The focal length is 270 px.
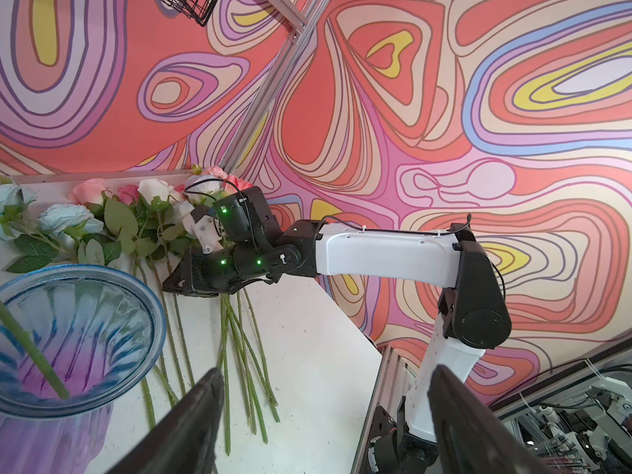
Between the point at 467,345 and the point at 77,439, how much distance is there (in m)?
0.401

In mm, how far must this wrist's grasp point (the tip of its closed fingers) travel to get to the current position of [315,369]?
516

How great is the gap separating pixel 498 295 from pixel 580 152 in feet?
1.468

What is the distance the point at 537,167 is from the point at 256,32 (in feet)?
2.271

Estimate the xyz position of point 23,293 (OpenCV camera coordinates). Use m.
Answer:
(-0.191, 0.034, 0.181)

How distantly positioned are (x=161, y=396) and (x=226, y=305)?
0.167 meters

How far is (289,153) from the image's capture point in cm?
79.1

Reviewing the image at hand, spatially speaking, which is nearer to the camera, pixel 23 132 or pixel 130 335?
pixel 130 335

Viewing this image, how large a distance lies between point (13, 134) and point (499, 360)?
3.549ft

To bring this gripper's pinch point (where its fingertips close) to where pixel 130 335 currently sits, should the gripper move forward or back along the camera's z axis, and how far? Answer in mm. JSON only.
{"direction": "forward", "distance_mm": 125}

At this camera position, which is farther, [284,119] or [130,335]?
[284,119]

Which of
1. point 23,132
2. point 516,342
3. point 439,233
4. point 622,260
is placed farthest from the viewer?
point 516,342

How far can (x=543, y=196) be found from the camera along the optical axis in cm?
55.5

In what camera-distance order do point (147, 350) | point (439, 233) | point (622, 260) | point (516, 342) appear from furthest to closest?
point (516, 342), point (622, 260), point (439, 233), point (147, 350)

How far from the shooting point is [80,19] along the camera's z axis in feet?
1.300

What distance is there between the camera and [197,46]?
54.8cm

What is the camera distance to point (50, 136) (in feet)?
1.545

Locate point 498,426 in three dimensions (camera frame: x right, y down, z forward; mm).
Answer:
(46, 45, 66)

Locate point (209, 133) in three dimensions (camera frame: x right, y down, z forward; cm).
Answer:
(-29.1, -26.9, 73.9)

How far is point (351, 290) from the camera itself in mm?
805

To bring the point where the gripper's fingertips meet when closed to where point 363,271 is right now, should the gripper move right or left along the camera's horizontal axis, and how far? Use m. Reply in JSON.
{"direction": "right", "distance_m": 0.064}

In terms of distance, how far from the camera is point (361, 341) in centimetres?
72.6

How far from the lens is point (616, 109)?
47.7 cm

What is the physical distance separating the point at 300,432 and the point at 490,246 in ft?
1.825

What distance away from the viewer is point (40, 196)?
452 millimetres

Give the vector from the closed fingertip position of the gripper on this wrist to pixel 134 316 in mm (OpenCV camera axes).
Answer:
(-151, 11, 129)

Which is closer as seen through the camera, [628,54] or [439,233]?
[439,233]
